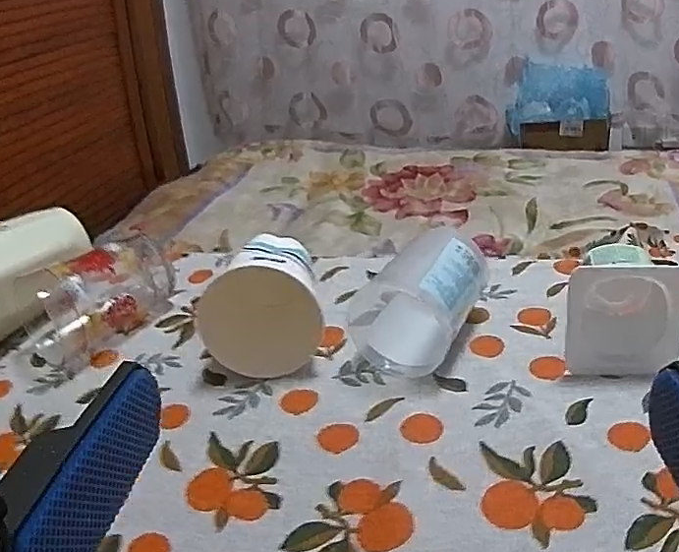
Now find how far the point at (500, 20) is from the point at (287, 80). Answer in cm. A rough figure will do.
About 85 centimeters apart.
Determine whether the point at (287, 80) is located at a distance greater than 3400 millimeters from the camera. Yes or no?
No.
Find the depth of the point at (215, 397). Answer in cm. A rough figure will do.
It's about 34 centimeters away.
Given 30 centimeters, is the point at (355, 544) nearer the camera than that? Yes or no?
Yes.
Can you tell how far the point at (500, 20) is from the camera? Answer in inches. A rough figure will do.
I'd estimate 76 inches.
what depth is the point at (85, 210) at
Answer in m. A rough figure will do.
Roughly 1.27 meters from the viewpoint.
